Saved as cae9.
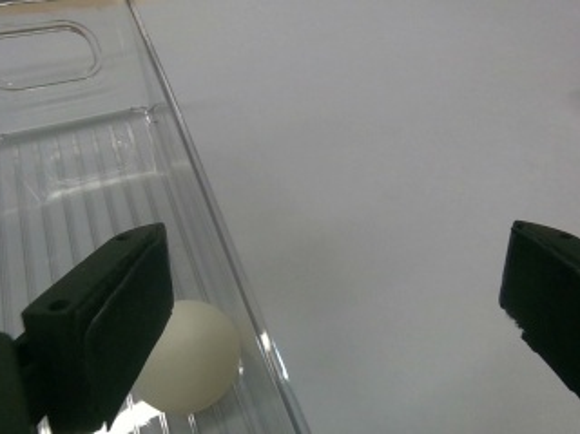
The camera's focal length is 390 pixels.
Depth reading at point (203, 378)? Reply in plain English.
Close to 0.136 metres.

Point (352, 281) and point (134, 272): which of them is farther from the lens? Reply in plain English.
The more distant is point (352, 281).

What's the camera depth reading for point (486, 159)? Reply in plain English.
Somewhere near 0.249 metres.

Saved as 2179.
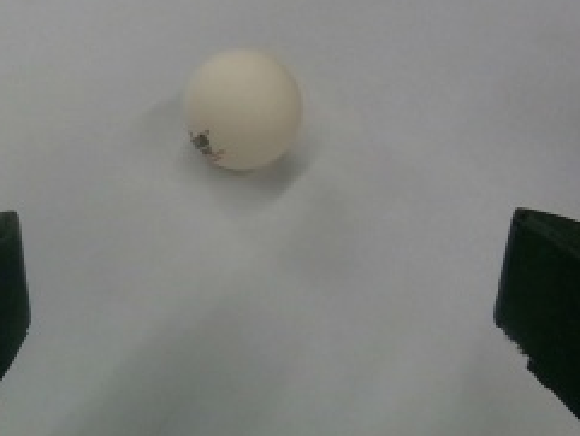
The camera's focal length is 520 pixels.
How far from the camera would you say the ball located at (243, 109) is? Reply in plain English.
That's 0.158 metres.

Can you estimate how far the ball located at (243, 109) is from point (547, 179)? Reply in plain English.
approx 0.126 metres

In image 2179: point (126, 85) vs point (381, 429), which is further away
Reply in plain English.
It's point (126, 85).

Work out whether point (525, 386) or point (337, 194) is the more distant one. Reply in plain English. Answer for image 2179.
It's point (337, 194).

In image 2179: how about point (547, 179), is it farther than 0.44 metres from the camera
no

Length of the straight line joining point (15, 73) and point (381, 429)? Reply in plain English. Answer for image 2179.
Somewhere around 0.180 metres.

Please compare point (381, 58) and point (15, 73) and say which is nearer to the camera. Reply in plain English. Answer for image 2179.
Point (15, 73) is closer to the camera.

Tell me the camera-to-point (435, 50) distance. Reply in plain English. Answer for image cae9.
Point (435, 50) sits about 0.309 metres away.

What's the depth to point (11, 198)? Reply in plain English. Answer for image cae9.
It's 0.202 metres away.

